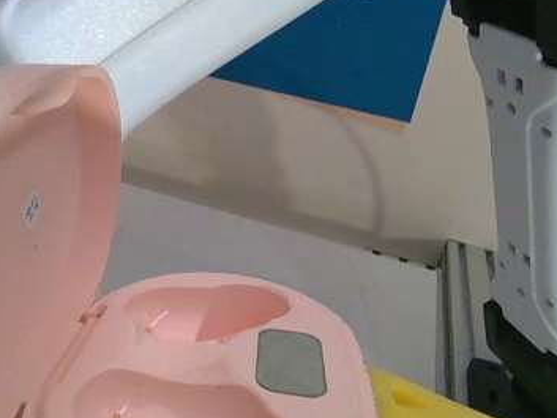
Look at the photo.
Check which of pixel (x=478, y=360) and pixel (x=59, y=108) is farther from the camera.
Pixel (x=478, y=360)

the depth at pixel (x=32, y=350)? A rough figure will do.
About 0.08 m

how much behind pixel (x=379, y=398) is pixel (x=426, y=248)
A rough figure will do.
About 0.67 m

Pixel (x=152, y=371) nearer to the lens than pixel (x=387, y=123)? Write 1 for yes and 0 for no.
1

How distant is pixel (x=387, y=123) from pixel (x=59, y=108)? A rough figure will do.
About 0.64 m

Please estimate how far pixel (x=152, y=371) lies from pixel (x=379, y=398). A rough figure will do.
About 0.03 m

